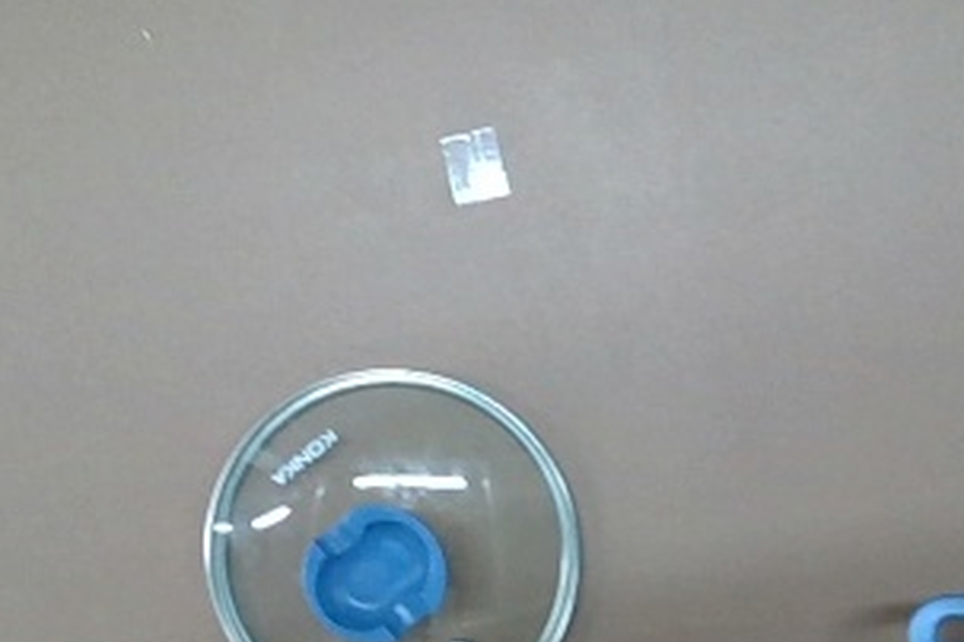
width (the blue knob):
0.06 metres
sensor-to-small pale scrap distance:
0.55 metres
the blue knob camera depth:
0.54 metres
